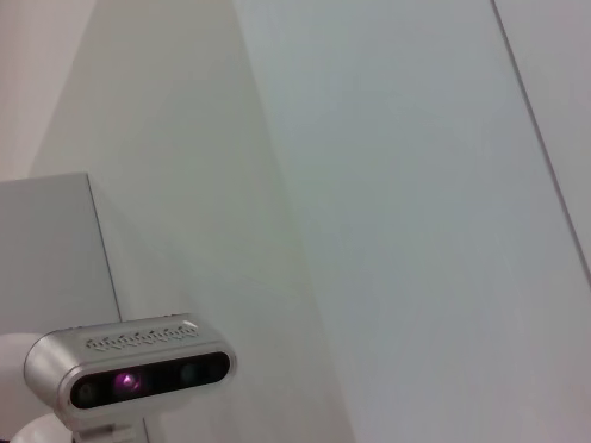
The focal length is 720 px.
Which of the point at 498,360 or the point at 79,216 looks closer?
the point at 498,360

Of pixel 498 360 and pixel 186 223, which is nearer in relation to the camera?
pixel 498 360

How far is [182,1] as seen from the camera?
1.438 m

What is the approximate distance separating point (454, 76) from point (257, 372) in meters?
0.897

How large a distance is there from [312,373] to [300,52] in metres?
0.592

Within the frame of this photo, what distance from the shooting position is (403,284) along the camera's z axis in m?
0.762

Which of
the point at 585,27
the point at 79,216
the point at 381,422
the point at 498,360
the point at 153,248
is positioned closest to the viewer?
the point at 585,27

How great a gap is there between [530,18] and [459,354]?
1.046ft

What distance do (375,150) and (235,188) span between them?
2.092 feet

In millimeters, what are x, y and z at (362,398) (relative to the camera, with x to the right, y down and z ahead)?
(81, 212, 865)

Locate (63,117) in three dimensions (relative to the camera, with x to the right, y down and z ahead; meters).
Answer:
(-0.748, -0.337, 2.358)

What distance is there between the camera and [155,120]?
1677mm

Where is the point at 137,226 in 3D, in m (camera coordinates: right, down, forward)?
(-0.410, 0.014, 1.885)

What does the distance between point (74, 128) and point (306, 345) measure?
1.357m

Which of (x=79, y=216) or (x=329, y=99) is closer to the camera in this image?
(x=329, y=99)

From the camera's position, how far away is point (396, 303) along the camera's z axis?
77.7 cm

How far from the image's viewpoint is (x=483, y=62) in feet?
2.050

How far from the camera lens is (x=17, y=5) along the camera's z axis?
2.719 m

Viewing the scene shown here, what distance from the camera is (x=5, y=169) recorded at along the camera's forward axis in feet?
10.800

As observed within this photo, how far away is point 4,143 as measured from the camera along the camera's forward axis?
10.698 ft

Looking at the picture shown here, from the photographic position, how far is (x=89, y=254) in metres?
2.135

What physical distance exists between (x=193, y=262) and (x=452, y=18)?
41.63 inches

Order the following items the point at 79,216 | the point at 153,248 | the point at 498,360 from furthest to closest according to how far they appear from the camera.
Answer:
the point at 79,216
the point at 153,248
the point at 498,360
